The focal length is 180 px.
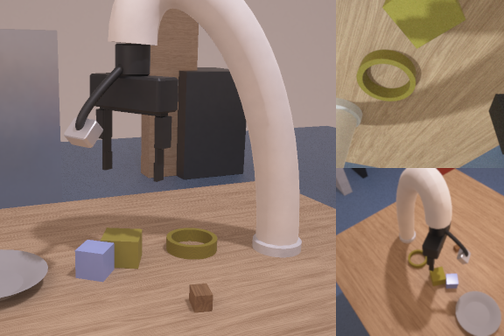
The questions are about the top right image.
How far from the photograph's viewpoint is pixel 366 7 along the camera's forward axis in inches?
8.89

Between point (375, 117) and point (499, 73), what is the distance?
27.1 centimetres

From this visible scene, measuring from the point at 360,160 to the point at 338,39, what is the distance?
17.30 inches

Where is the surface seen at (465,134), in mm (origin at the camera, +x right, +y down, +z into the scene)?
(116, 127, 441)

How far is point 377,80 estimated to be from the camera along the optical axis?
315mm

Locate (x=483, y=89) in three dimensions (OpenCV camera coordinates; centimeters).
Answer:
(11.9, 1.1, 32.6)

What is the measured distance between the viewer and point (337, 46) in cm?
26.8

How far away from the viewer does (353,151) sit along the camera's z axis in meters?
0.520

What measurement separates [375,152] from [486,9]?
0.476 metres

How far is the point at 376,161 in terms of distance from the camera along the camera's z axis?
56.9 cm

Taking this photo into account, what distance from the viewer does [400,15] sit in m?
0.181

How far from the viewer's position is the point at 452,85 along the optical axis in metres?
0.320

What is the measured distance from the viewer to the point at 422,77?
0.308m

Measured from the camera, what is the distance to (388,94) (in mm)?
317

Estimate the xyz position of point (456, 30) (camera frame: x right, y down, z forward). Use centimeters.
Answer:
(5.2, -7.5, 24.4)
